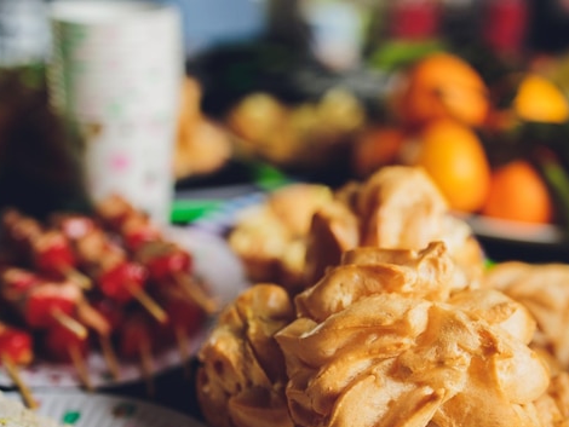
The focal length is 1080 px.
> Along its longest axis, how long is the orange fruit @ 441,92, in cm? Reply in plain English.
About 6.4 cm.
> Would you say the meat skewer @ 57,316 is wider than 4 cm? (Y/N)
N
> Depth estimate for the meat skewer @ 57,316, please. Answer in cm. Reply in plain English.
52.7 cm from the camera.
